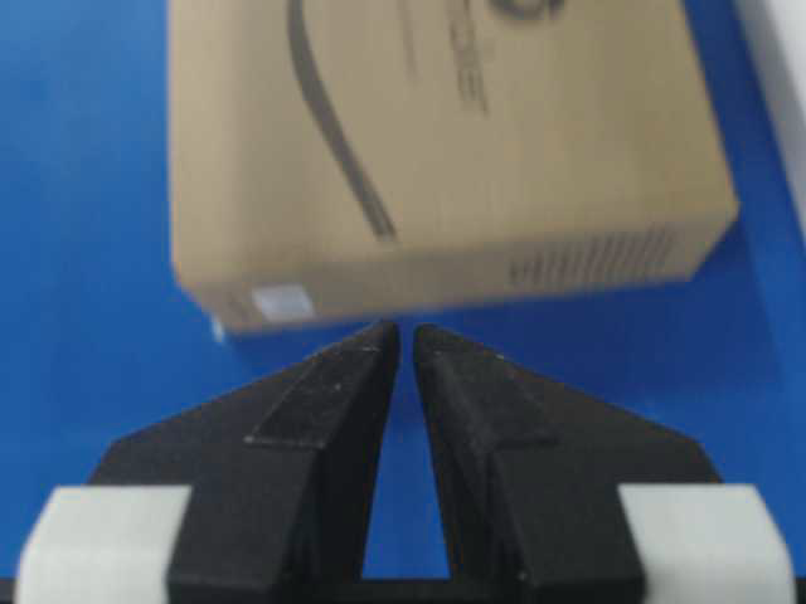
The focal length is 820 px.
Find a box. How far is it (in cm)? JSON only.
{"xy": [441, 151], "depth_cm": 30.3}
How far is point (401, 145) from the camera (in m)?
0.305
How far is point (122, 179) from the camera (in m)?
0.383
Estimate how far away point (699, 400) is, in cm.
33.6
